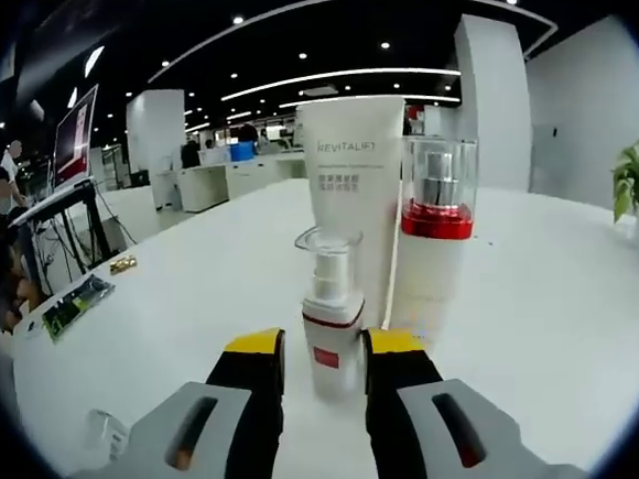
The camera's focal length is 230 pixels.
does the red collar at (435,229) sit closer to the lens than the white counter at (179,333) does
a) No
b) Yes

b) Yes

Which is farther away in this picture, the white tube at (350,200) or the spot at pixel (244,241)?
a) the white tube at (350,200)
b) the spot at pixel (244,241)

b) the spot at pixel (244,241)

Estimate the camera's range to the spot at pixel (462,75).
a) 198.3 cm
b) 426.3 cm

a) 198.3 cm

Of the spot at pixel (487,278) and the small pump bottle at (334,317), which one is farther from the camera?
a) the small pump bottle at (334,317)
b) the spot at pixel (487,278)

b) the spot at pixel (487,278)

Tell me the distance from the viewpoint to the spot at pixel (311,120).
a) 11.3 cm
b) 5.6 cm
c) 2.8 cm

a) 11.3 cm

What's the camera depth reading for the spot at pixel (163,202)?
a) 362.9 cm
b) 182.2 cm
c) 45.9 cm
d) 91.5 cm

a) 362.9 cm

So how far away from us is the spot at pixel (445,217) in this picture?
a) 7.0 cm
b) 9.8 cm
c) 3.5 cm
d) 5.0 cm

b) 9.8 cm

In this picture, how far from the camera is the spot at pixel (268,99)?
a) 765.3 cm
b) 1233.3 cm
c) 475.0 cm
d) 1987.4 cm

c) 475.0 cm

